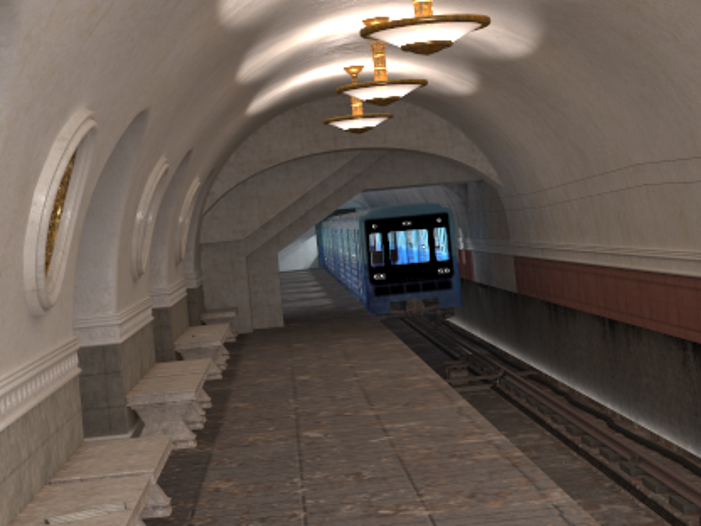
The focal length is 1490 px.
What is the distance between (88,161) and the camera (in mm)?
9120

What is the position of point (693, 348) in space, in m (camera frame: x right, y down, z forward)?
(3.61, 0.89, 15.82)

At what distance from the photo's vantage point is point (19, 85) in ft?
21.9

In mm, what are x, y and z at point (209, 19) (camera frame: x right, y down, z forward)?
(-1050, -1813, 11037)

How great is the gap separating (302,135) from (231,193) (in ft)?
5.95

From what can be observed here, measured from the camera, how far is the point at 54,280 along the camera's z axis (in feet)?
29.4

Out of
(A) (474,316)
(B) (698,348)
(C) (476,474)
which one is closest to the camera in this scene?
(C) (476,474)

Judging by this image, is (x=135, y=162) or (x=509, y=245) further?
(x=509, y=245)

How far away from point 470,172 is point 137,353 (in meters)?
14.7

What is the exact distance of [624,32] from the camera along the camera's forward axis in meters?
13.1

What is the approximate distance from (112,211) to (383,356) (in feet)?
25.8

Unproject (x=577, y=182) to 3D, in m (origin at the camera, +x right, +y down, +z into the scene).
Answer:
(3.00, -1.06, 19.71)

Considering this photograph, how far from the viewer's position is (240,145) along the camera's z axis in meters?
25.5

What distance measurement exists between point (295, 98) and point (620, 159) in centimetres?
814

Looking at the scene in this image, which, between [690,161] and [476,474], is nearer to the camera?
[476,474]

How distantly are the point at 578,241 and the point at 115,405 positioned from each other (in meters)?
9.34

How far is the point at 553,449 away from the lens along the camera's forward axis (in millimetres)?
18418

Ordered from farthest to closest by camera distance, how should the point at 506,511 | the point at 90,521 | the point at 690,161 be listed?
1. the point at 690,161
2. the point at 506,511
3. the point at 90,521

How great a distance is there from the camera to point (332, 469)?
11395 millimetres

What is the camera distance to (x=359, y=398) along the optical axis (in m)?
15.7

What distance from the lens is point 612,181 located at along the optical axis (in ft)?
58.0

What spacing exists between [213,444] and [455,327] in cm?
2417

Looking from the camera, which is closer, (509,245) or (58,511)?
(58,511)
